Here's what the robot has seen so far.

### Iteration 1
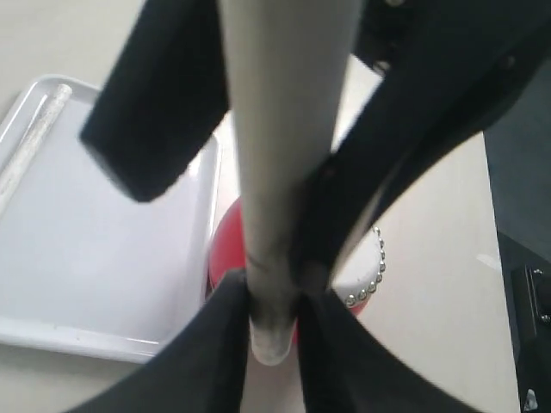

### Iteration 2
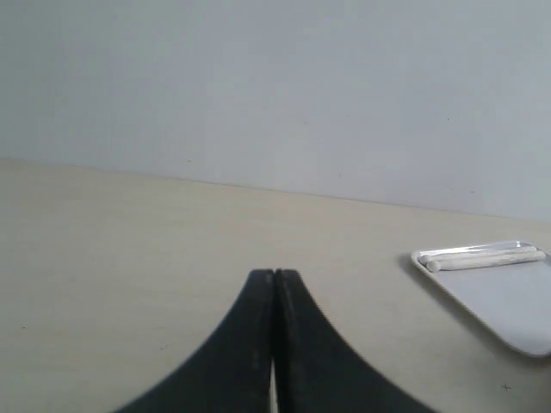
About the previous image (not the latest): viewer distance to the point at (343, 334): 0.083 metres.
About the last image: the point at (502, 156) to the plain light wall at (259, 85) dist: 0.443 metres.
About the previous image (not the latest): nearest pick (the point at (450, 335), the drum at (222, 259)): The drum at (222, 259).
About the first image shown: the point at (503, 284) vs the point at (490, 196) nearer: The point at (503, 284).
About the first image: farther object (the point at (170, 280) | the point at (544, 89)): The point at (544, 89).
